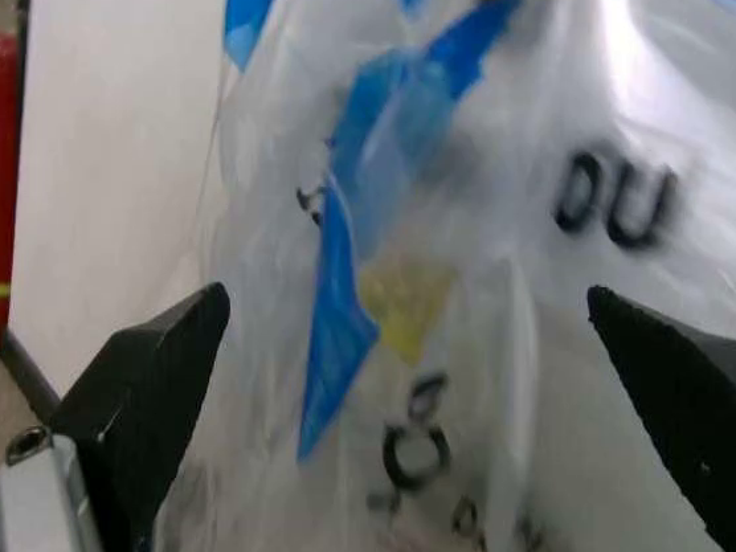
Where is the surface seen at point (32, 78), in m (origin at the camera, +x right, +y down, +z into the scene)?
(-0.557, -0.245, 0.704)

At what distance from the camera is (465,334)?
272 mm

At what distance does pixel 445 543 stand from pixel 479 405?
0.229ft

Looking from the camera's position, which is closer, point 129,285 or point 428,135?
point 428,135

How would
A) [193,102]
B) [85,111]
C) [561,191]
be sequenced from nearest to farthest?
[561,191], [193,102], [85,111]

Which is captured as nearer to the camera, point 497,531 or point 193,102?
point 497,531

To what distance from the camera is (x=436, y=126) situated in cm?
29.0

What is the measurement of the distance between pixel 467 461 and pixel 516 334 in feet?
0.218

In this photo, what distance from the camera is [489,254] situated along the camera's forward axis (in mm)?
264

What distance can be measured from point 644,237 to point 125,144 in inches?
22.80

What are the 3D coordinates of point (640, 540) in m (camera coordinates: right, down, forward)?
(0.121, 0.089, 0.189)

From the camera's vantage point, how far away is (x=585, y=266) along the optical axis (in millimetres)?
211

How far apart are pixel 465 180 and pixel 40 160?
2.415 feet

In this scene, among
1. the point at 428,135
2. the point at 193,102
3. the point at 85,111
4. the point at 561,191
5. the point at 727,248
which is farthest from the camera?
the point at 85,111

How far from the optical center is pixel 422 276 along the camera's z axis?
296mm

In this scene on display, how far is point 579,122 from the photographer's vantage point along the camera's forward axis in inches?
8.92

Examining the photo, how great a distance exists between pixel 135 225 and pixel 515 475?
504 mm

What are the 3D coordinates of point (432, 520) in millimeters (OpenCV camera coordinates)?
(41, 118, 274)

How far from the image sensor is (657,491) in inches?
7.31

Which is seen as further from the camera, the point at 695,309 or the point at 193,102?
the point at 193,102

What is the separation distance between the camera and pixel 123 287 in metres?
0.562

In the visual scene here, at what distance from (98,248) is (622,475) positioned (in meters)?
0.648

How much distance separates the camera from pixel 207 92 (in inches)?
17.96
